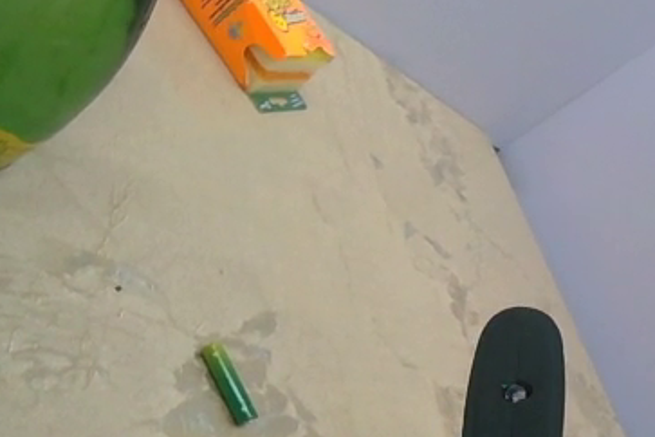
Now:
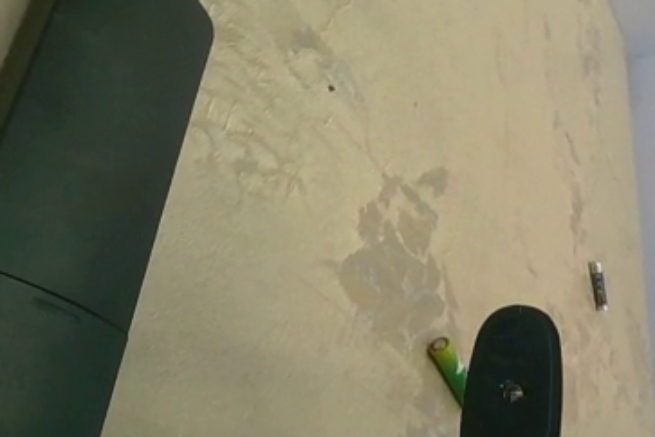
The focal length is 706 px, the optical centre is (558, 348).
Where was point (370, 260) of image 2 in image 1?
[197, 408]
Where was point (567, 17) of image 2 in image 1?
[401, 141]
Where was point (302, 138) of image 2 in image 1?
[95, 335]
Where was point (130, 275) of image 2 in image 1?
out of view
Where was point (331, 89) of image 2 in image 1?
[118, 289]
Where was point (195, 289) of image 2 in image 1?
out of view
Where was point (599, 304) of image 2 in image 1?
hidden
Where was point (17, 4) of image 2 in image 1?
out of view
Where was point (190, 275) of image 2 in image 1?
out of view
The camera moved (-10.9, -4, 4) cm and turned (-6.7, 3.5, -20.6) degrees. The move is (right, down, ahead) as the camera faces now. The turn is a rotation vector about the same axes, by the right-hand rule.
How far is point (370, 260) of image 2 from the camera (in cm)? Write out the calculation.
Same point in image 1: (197, 408)
Lens distortion: small
Corrected for the turn = (197, 408) rotated by (6.7, -3.5, 20.6) degrees = (156, 183)
Disparity in x = 156 - 370 = -214 px
Pixels from centre = 156 - 558 = -402 px
Depth = (focal length * move right - pixels from centre * move ahead) / disparity = (706 * (-10.9) - (-402) * 4) / (-214) = (-7695.4 - (-1608)) / (-214) = -6087.4 / (-214) = 28.4 cm
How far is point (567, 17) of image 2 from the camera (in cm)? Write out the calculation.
Same point in image 1: (401, 141)
Lens distortion: small
Corrected for the turn = (401, 141) rotated by (6.7, -3.5, 20.6) degrees = (451, -7)
Disparity in x = 451 - 567 = -116 px
Pixels from centre = 451 - 558 = -107 px
Depth = (focal length * move right - pixels from centre * move ahead) / disparity = (706 * (-10.9) - (-107) * 4) / (-116) = (-7695.4 - (-428)) / (-116) = -7267.4 / (-116) = 62.6 cm
